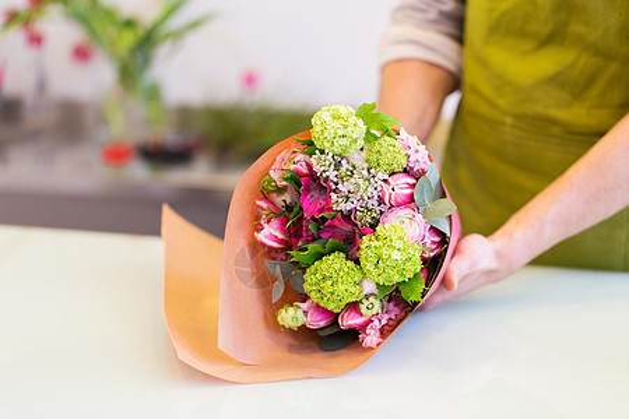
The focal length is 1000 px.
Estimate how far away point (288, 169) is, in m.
1.124
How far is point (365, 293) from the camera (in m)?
1.104
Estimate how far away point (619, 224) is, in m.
1.499
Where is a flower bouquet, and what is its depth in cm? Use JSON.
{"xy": [311, 254], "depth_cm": 110.1}
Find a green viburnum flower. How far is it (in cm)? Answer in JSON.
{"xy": [389, 256], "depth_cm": 105.5}
